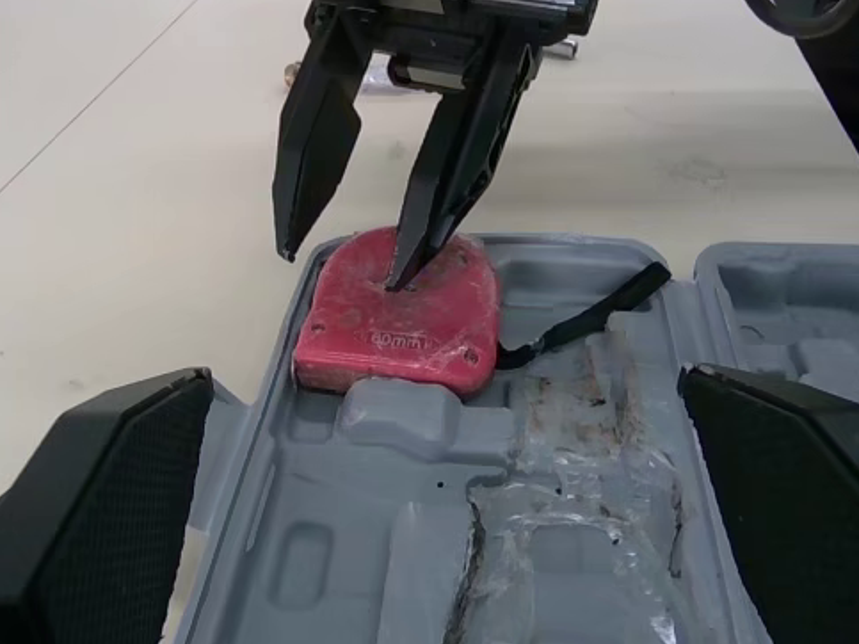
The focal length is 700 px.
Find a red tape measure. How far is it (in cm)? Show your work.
Position in the image: (397, 322)
Edges: (311, 308), (498, 314)
Apparent size = sqrt((498 - 311)**2 + (314 - 308)**2) = 187 px
True size ~ 5.7 cm
Distance from the camera = focal length * true size / apparent size = 700 * 5.7 / 187 = 21.3 cm
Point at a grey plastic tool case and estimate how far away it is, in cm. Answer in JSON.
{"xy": [575, 493], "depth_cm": 18.3}
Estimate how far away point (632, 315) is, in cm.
21.4
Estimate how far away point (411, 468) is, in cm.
19.1
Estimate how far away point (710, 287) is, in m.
0.216
